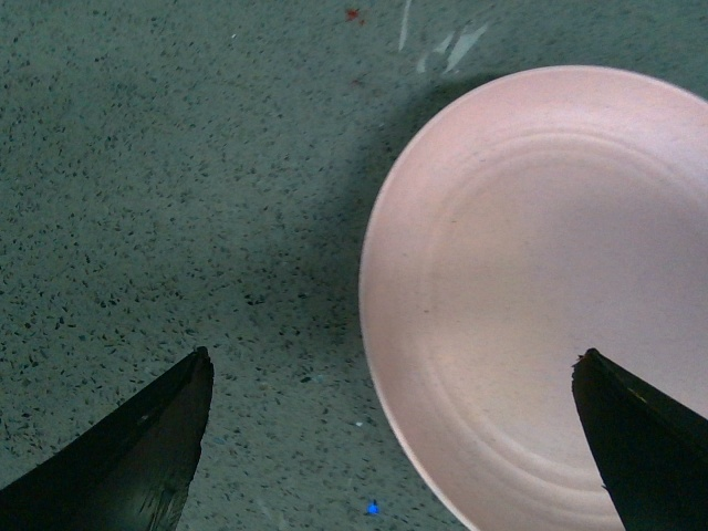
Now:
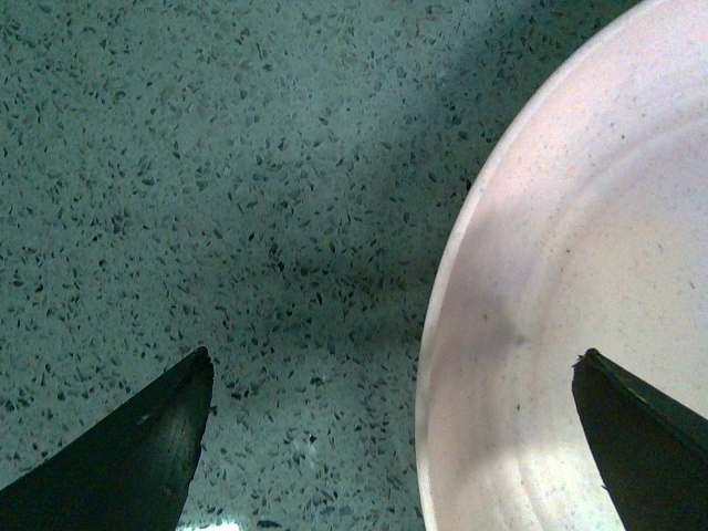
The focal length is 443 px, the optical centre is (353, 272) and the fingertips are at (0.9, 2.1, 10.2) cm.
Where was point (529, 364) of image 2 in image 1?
[432, 286]
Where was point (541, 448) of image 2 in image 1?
[441, 337]
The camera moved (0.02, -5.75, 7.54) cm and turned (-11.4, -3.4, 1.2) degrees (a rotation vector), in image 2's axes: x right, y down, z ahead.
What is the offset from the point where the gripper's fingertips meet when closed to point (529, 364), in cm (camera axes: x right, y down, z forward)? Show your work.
Same point in image 1: (432, 286)
Lens distortion: small
Corrected for the turn = (432, 286) rotated by (11.4, 3.4, -1.2) degrees = (460, 195)
Disparity in y = 195 - 364 = -169 px
Pixels from centre = 195 - 272 = -77 px
Depth = (focal length × move down - pixels from centre × move ahead) / disparity = (443 × (-5.75) - (-77) × 7.54) / (-169) = (-2547.25 - (-580.58)) / (-169) = -1966.67 / (-169) = 11.6 cm
Right of the camera = (x - centre x) × depth / focal length = (529 - 353) × 11.6 / 443 = 4.6 cm
Down from the camera = (y - centre y) × depth / focal length = (364 - 272) × 11.6 / 443 = 2.4 cm
Offset = (right, down, depth) - fingertips = (4.6, 2.4, 11.6) - (0.9, 2.1, 10.2) = (3.7, 0.3, 1.4) cm
Between the fingers? maybe
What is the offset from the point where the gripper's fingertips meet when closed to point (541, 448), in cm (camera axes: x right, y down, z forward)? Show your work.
Same point in image 1: (441, 337)
Lens distortion: small
Corrected for the turn = (441, 337) rotated by (11.4, 3.4, -1.2) degrees = (468, 246)
Disparity in y = 246 - 448 = -202 px
Pixels from centre = 246 - 272 = -26 px
Depth = (focal length × move down - pixels from centre × move ahead) / disparity = (443 × (-5.75) - (-26) × 7.54) / (-202) = (-2547.25 - (-196.04)) / (-202) = -2351.21 / (-202) = 11.6 cm
Right of the camera = (x - centre x) × depth / focal length = (541 - 353) × 11.6 / 443 = 4.9 cm
Down from the camera = (y - centre y) × depth / focal length = (448 - 272) × 11.6 / 443 = 4.6 cm
Offset = (right, down, depth) - fingertips = (4.9, 4.6, 11.6) - (0.9, 2.1, 10.2) = (4.0, 2.5, 1.4) cm
Between the fingers? no
